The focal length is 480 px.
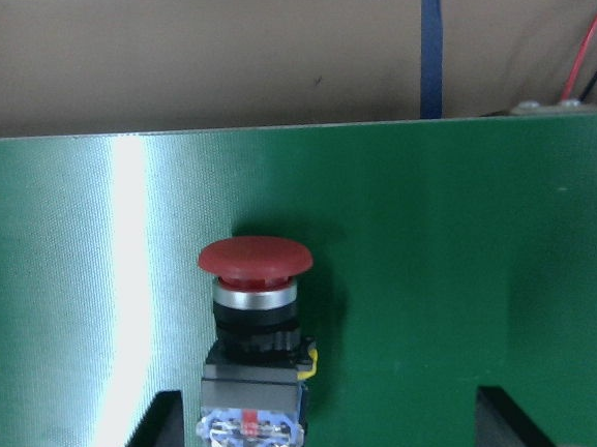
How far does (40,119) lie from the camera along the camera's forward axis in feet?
0.836

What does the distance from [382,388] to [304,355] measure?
4.0 centimetres

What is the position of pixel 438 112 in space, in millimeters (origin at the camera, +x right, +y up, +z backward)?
(69, 55, -238)

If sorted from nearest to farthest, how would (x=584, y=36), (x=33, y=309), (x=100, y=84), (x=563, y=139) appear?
(x=563, y=139), (x=33, y=309), (x=584, y=36), (x=100, y=84)

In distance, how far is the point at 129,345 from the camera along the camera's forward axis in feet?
0.632

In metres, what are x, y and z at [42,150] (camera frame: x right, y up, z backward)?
(-0.099, 0.028, -0.185)

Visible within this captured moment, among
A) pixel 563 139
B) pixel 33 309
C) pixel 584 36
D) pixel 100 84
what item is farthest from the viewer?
pixel 100 84

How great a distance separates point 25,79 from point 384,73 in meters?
0.187

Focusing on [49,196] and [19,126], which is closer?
[49,196]

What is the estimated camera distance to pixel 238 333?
0.158 metres

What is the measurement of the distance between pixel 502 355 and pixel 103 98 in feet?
0.731

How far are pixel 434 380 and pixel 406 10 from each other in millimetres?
170

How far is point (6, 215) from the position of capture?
190mm

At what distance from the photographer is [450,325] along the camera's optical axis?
182 mm

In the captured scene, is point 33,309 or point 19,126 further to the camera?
point 19,126

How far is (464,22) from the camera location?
23.2 centimetres

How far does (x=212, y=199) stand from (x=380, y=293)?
73 millimetres

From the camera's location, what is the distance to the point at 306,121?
24.4cm

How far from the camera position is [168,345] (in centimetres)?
19.1

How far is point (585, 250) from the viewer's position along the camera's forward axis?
17.4 cm

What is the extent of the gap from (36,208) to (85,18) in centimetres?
11.5

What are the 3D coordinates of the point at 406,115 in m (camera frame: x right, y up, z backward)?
(0.053, 0.054, -0.240)

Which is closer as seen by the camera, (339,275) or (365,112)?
(339,275)
